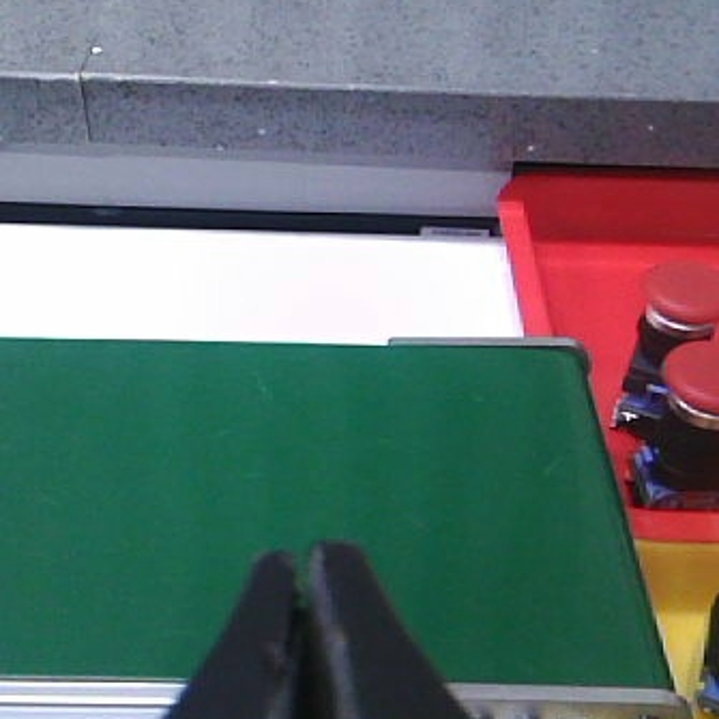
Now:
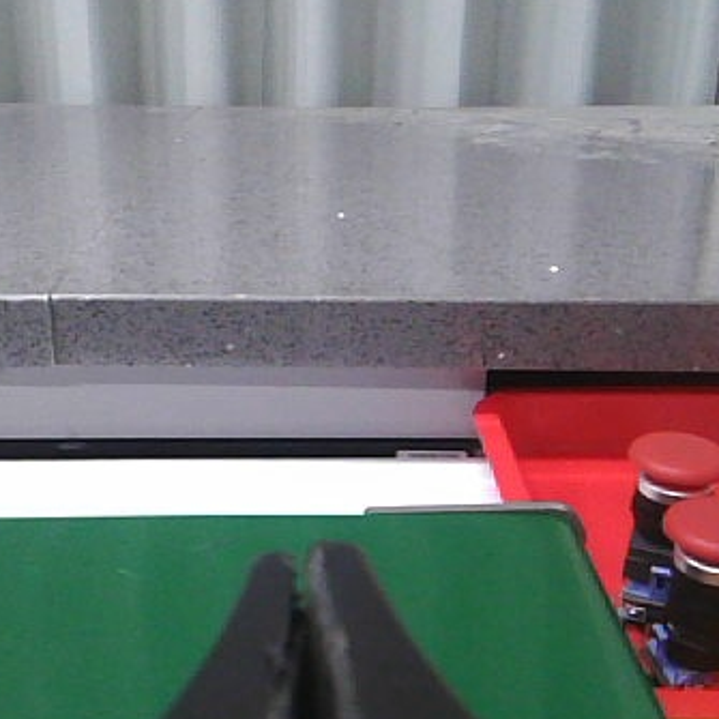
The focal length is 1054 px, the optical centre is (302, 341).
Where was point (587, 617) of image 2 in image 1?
[581, 463]
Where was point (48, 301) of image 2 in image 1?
[79, 80]
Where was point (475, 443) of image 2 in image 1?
[497, 224]
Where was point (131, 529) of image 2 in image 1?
[176, 354]
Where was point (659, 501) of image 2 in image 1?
[664, 332]
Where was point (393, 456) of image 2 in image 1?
[418, 232]
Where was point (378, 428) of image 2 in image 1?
[405, 205]
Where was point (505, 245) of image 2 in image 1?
[547, 14]
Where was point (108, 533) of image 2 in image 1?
[154, 357]
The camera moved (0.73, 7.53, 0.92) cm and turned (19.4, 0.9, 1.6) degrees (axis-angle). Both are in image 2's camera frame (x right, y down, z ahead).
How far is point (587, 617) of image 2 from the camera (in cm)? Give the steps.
In image 1: (581, 463)
Lens distortion: small
With the camera's turn undone = (581, 463) rotated by (-19.4, -0.9, -1.6) degrees = (600, 845)
Parallax in y = 845 - 617 = 228 px
Pixels from centre = 845 - 341 = 504 px
Depth = (focal length · move down - pixels from centre · move ahead) / parallax = (1054 · 7.53 - 504 · 0.92) / 228 = (7936.62 - 463.68) / 228 = 7472.94 / 228 = 32.8 cm
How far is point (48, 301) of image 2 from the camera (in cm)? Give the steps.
In image 1: (79, 80)
Lens distortion: small
With the camera's turn undone = (79, 80) rotated by (-19.4, -0.9, -1.6) degrees = (65, 448)
Parallax in y = 448 - 301 = 147 px
Pixels from centre = 448 - 341 = 107 px
Depth = (focal length · move down - pixels from centre · move ahead) / parallax = (1054 · 7.53 - 107 · 0.92) / 147 = (7936.62 - 98.44) / 147 = 7838.18 / 147 = 53.3 cm
